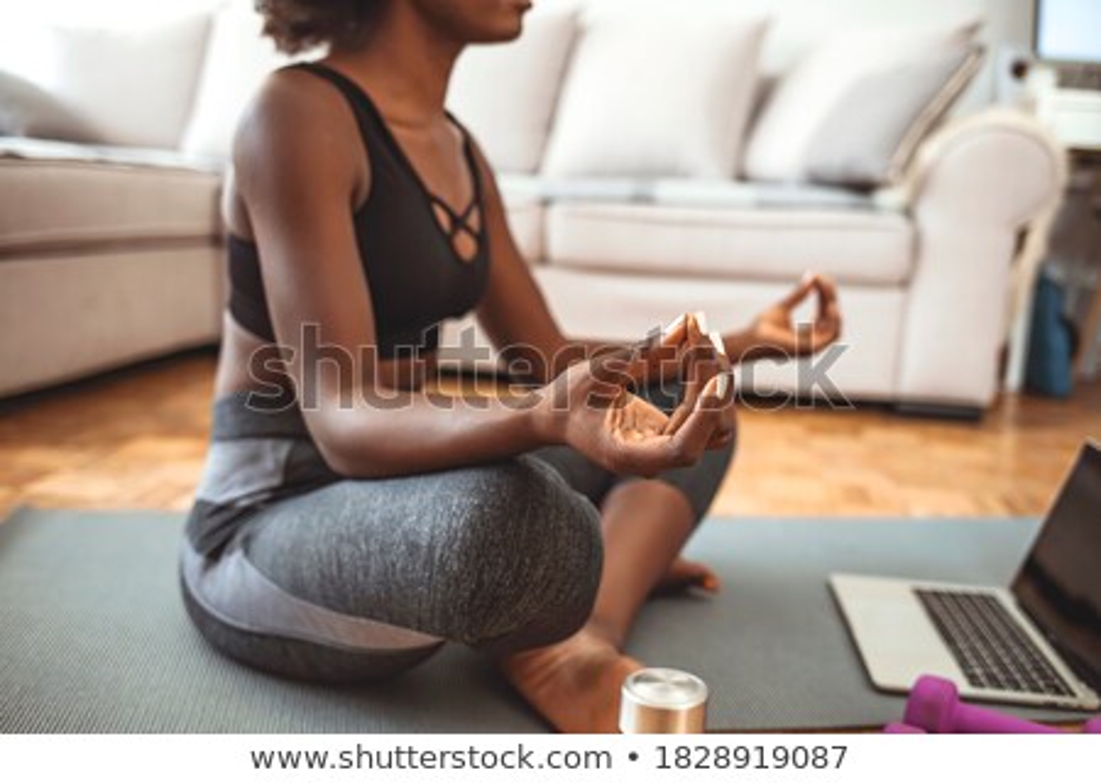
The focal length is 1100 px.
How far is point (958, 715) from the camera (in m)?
0.700
